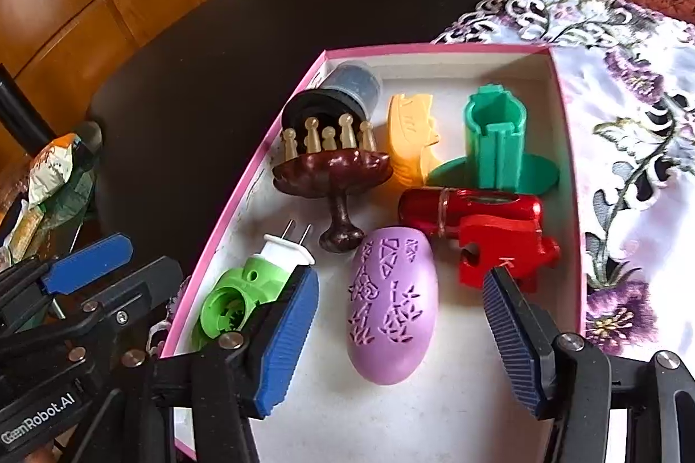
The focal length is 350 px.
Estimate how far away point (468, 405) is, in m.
0.130
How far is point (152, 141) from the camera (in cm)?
32.1
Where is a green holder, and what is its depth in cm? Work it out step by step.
Location: (494, 163)
Edges: (492, 188), (501, 85)
Size in pixels = √((501 − 492)² + (188 − 85)²) = 103 px
Real size ≈ 5.2 cm
Distance = focal length × real size / size in pixels = 350 × 5.2 / 103 = 17.7 cm
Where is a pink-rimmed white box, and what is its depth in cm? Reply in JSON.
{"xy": [444, 443], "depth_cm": 12.1}
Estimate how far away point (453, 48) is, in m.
0.253
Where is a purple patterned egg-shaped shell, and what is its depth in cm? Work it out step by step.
Location: (394, 276)
Edges: (349, 305), (437, 305)
Size in pixels = 437 − 349 = 88 px
Real size ≈ 3.8 cm
Distance = focal length × real size / size in pixels = 350 × 3.8 / 88 = 15.1 cm
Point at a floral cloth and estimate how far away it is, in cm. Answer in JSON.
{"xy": [659, 191], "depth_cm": 17.9}
